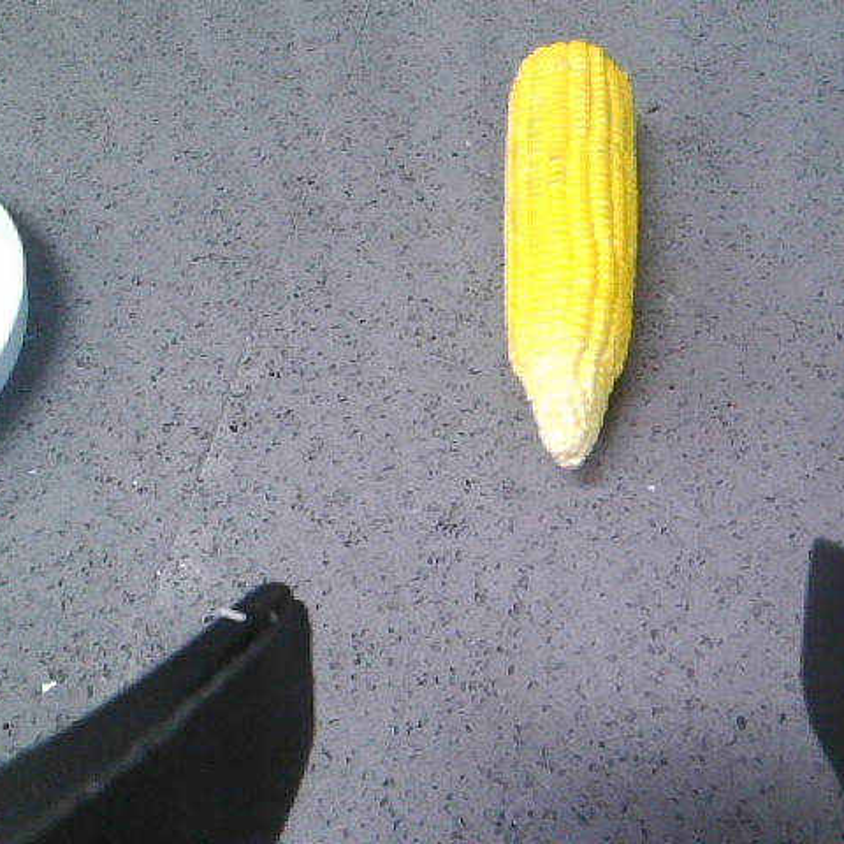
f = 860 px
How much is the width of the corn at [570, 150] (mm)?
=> 45 mm
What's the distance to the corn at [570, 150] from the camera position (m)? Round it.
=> 0.31 m
